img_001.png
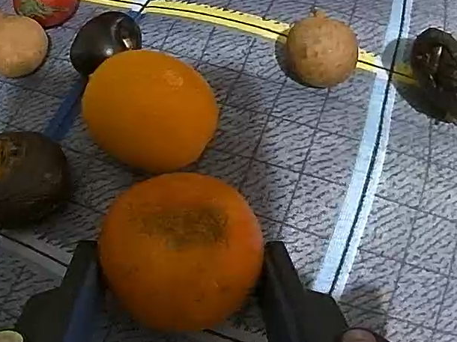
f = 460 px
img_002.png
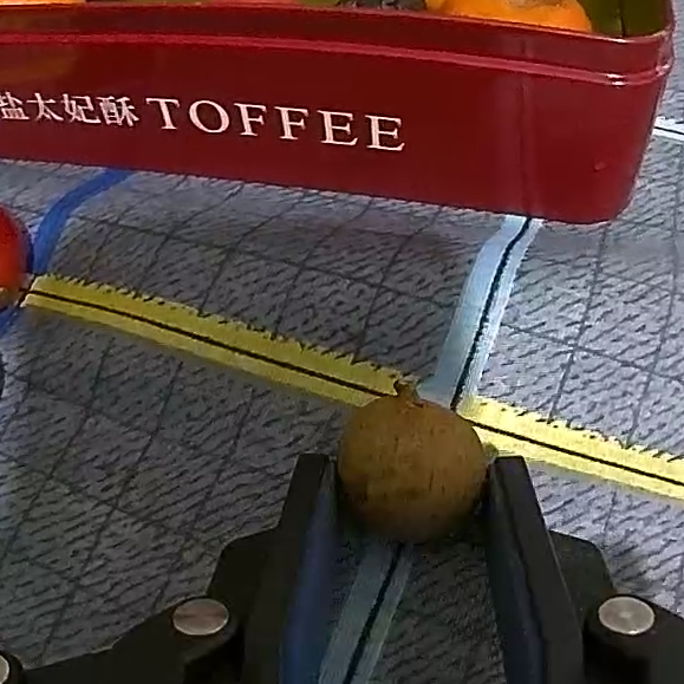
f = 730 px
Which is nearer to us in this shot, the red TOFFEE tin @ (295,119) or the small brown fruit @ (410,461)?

the small brown fruit

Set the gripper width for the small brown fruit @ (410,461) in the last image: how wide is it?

1.0 inches

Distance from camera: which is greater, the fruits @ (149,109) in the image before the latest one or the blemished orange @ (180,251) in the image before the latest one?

the fruits

